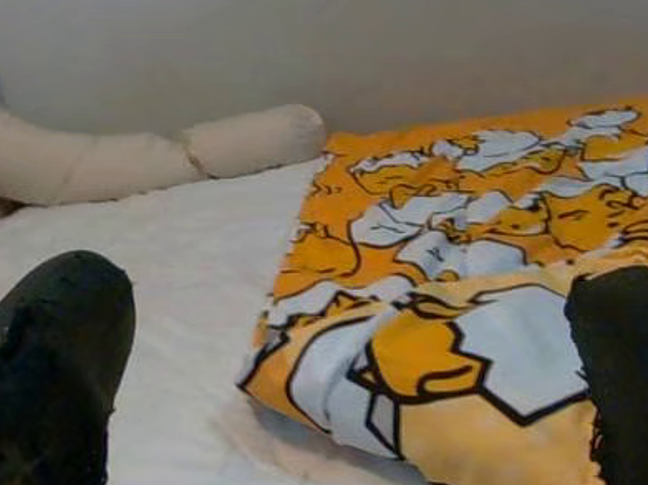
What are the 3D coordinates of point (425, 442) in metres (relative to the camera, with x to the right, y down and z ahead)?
(0.054, 0.108, 0.363)

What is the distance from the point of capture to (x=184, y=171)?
4.217 feet

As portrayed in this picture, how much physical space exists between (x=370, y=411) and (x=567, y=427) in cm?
11.1

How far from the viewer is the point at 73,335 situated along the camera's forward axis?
0.263 feet

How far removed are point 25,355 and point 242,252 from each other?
782 millimetres

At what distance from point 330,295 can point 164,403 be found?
0.18 meters

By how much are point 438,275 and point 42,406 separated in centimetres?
56.4

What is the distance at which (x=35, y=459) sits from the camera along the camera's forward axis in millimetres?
67

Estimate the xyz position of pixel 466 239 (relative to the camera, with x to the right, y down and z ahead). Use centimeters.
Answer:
(15.3, -0.4, 72.6)

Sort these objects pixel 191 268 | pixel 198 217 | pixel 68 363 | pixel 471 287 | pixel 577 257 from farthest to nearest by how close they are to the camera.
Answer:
pixel 198 217, pixel 191 268, pixel 577 257, pixel 471 287, pixel 68 363

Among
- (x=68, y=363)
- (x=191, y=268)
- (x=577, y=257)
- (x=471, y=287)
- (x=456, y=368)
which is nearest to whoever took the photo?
(x=68, y=363)

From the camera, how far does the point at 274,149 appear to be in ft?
4.15

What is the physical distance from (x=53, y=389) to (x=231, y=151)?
122.3 centimetres

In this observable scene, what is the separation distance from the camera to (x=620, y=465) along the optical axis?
86 millimetres

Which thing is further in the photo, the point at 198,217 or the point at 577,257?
the point at 198,217

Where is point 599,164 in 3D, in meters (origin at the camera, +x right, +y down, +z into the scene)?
(0.362, -0.103, 0.890)

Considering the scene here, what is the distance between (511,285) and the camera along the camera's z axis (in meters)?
0.46

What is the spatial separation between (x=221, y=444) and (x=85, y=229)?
28.87 inches

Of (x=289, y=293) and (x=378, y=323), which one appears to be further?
(x=289, y=293)

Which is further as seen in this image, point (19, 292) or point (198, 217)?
point (198, 217)

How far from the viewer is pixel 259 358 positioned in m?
0.46

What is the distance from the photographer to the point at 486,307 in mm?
428

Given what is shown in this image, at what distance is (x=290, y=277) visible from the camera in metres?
0.72
